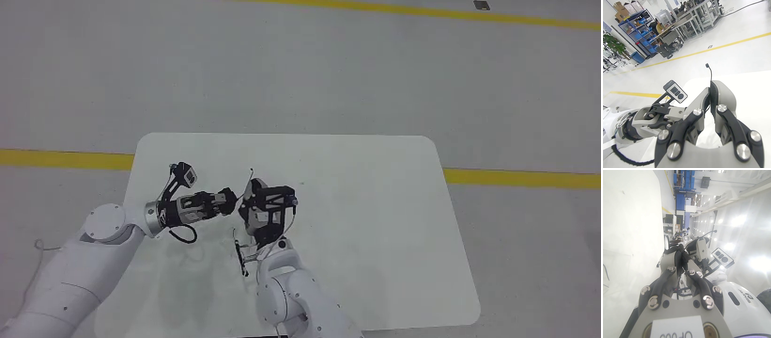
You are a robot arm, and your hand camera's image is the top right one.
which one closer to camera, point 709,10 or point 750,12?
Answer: point 750,12
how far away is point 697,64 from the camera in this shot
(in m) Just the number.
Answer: 2.20
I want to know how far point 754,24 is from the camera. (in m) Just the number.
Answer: 1.90
